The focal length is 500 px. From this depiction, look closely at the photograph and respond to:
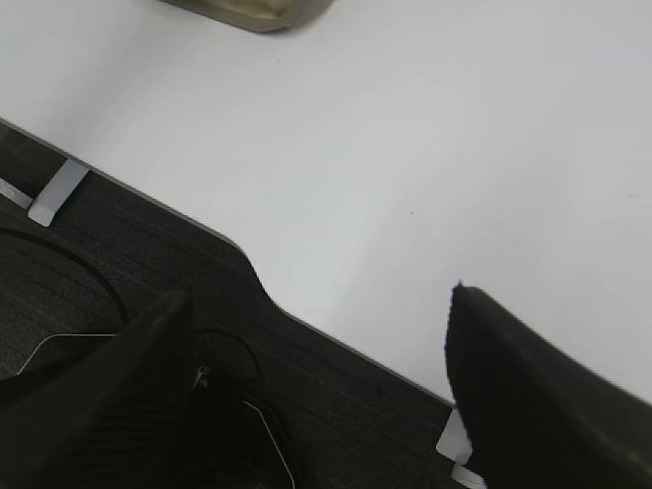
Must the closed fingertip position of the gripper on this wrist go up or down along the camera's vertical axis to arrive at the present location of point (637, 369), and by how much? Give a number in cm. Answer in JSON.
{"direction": "down", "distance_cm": 6.0}

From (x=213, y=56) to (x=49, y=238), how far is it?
0.792m

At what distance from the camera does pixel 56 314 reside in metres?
0.958

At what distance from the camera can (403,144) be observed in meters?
0.348

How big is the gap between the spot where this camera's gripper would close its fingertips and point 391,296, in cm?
19.9

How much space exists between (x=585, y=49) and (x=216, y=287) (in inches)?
29.67

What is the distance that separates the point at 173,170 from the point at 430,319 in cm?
19.7

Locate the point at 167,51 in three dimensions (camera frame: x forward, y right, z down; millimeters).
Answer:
(372, -119, -129)

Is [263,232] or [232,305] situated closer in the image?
[263,232]

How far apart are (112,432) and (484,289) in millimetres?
273

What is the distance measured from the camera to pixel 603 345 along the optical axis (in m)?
0.305

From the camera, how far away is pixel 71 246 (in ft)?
3.255

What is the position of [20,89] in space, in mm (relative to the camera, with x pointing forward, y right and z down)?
(363, -221, -98)

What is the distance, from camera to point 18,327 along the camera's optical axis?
0.952 meters

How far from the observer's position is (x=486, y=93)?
0.360 m

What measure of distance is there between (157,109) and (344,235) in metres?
0.162

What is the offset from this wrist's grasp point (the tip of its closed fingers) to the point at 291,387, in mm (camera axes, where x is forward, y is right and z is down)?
(774, -64, 264)

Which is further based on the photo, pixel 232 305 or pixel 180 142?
pixel 232 305

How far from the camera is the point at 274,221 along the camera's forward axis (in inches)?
13.02

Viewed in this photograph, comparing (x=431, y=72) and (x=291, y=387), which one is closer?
(x=431, y=72)

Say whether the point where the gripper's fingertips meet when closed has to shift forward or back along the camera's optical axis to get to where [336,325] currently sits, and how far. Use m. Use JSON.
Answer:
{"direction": "forward", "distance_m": 0.188}

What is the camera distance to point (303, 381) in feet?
2.947

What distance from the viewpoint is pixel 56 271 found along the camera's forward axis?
989mm

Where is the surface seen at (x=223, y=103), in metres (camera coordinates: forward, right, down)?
(0.359, -0.075, -0.088)

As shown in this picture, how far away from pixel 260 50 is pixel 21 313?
2.784 feet
